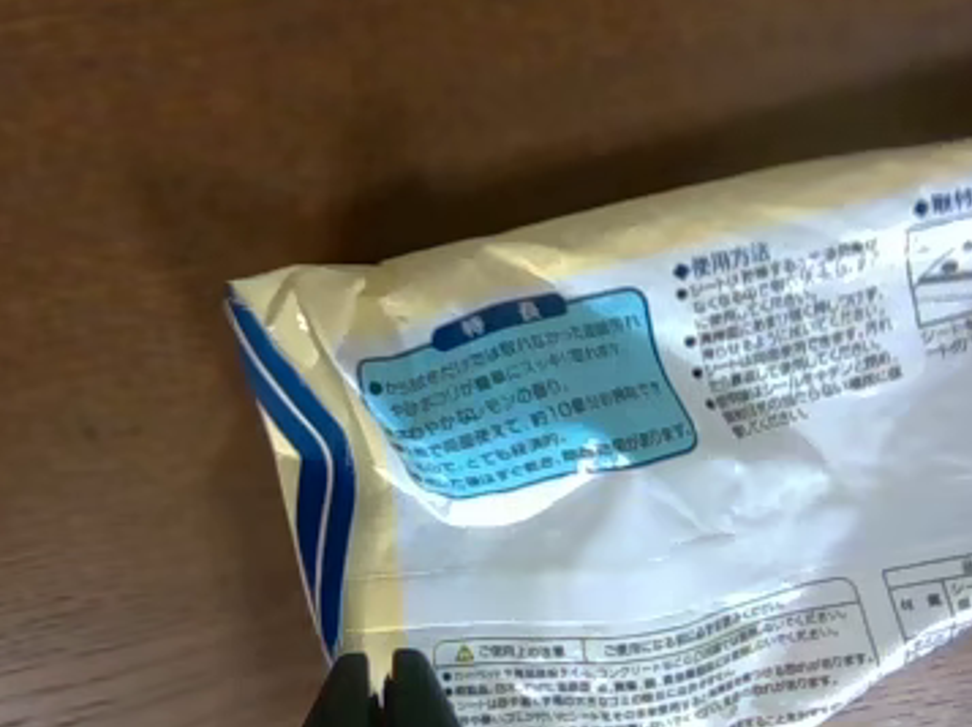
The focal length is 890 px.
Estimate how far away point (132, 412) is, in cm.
19.3
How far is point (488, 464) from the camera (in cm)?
16.2
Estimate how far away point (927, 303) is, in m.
0.163
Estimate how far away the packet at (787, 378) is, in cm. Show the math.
True span ~ 10.2 cm
Edges: (742, 180), (859, 692)
Apparent span = sqrt((859 - 742)**2 + (692 - 180)**2) = 525 px
Distance from the camera = focal length * true span / apparent span = 890 * 10.2 / 525 = 17.3 cm
